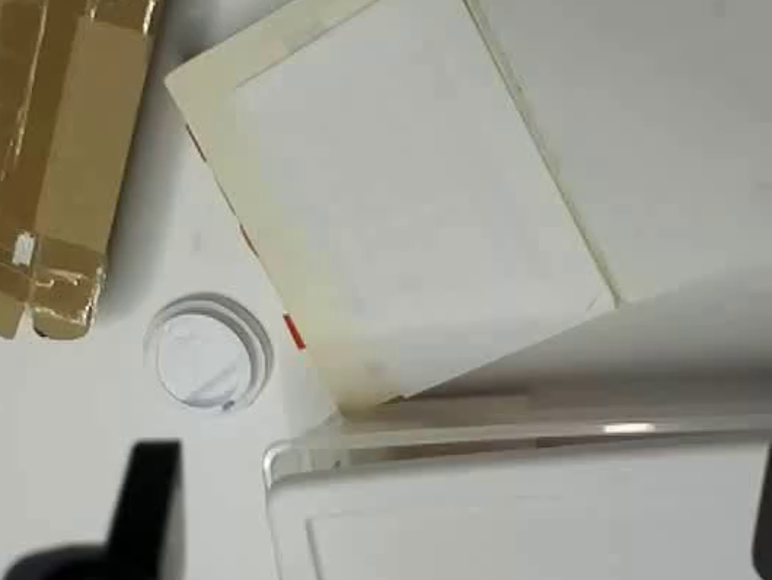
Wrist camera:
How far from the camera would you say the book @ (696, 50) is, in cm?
It's 55.3 cm away.
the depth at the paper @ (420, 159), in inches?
Roughly 23.9 in.
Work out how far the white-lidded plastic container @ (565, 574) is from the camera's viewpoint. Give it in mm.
590 mm from the camera.
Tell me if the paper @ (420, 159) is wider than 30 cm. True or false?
False.
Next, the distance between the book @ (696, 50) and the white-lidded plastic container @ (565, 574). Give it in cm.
Best guess: 28.7 cm.
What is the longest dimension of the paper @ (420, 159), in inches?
I'd say 8.4 in.
